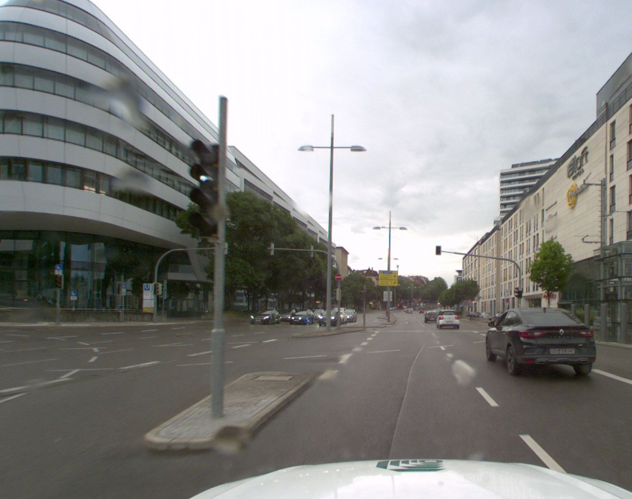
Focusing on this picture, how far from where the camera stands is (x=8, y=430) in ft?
21.0

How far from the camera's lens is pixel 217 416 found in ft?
18.5

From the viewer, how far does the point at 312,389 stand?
26.3 feet

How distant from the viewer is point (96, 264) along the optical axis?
1966 inches

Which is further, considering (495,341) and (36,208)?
(36,208)

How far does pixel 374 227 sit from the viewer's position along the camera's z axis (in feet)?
178

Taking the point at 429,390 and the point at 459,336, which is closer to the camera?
the point at 429,390

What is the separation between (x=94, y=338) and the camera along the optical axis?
22186mm

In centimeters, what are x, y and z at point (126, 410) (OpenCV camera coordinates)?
(-299, 263, 715)

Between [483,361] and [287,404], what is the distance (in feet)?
21.8

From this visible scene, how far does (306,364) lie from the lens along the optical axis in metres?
11.6

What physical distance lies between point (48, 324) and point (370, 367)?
1080 inches

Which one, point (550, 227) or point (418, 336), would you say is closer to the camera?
point (418, 336)

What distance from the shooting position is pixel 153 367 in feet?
40.6

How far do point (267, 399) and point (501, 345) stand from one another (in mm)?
5842

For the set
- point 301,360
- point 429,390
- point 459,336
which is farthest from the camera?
point 459,336

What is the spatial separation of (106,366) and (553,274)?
3164 centimetres

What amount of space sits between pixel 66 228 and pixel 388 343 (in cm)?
4109

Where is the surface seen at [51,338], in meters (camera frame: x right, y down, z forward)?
(-12.02, 4.32, 21.91)

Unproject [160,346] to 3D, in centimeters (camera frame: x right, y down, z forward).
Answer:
(-622, 410, 1836)

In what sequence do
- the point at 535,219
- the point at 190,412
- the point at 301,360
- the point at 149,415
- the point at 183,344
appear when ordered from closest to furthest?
the point at 190,412 < the point at 149,415 < the point at 301,360 < the point at 183,344 < the point at 535,219

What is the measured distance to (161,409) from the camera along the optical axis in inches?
282

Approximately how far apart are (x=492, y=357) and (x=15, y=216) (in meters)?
44.3
